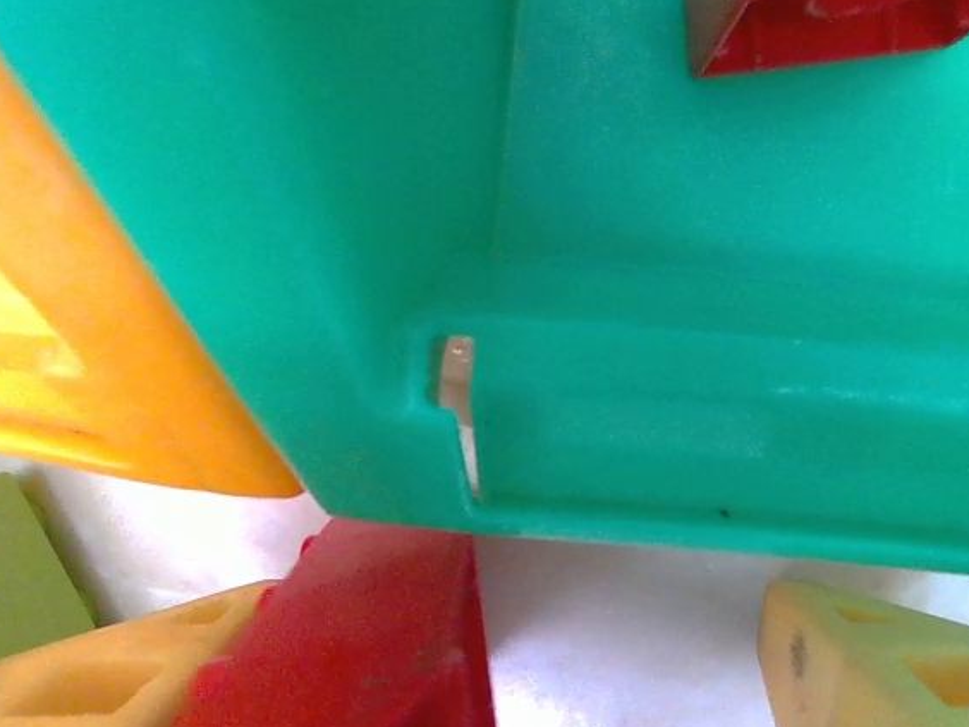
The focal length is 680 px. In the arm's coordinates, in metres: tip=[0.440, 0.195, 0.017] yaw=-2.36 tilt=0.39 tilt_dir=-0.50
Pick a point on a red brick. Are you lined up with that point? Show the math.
Red brick: at (356, 645)
Spot straight below the gripper: (536, 596)
Gap right in the picture ≈ -0.012 m
Gap up in the picture ≈ 0.012 m (measured parallel to the ground, though from here the point appears below the landing spot)
Picture right, in the arm's axes = (cos(yaw), sin(yaw)) = (cos(-2.36), sin(-2.36)) = (-0.710, -0.704)
Picture up, in the arm's axes = (-sin(yaw), cos(yaw)) = (0.704, -0.710)
Move = gap right × picture right + gap up × picture up = -0.012 × (-0.710, -0.704) + 0.012 × (0.704, -0.710) = (0.017, 0.000) m
New position = tip + move = (0.440, 0.195) + (0.017, 0.000) = (0.457, 0.195) m
Length of the move = √(0.017² + 0.000²) = 0.017 m
Lined up (within 0.02 m)? 0.017 < 0.02, so yes
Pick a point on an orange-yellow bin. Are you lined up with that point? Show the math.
Orange-yellow bin: at (98, 336)
Spot straight below the gripper: (536, 596)
Gap right in the picture ≈ -0.025 m
Gap up in the picture ≈ 0.040 m
Picture right, in the arm's axes = (cos(yaw), sin(yaw)) = (cos(-2.36), sin(-2.36)) = (-0.710, -0.704)
Picture up, in the arm's axes = (-sin(yaw), cos(yaw)) = (0.704, -0.710)
Move = gap right × picture right + gap up × picture up = -0.025 × (-0.710, -0.704) + 0.040 × (0.704, -0.710) = (0.046, -0.011) m
New position = tip + move = (0.440, 0.195) + (0.046, -0.011) = (0.486, 0.184) m
Length of the move = √(0.046² + (-0.011)²) = 0.047 m
Lined up (within 0.02 m)? 0.047 ≥ 0.02, so no
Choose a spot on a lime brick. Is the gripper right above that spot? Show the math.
Lime brick: at (4, 568)
Spot straight below the gripper: (536, 596)
Gap right in the picture ≈ -0.073 m
Gap up in the picture ≈ 0.006 m
Picture right, in the arm's axes = (cos(yaw), sin(yaw)) = (cos(-2.36), sin(-2.36)) = (-0.710, -0.704)
Picture up, in the arm's axes = (-sin(yaw), cos(yaw)) = (0.704, -0.710)
Move = gap right × picture right + gap up × picture up = -0.073 × (-0.710, -0.704) + 0.006 × (0.704, -0.710) = (0.056, 0.047) m
New position = tip + move = (0.440, 0.195) + (0.056, 0.047) = (0.496, 0.242) m
Length of the move = √(0.056² + 0.047²) = 0.073 m
Lined up (within 0.02 m)? 0.073 ≥ 0.02, so no
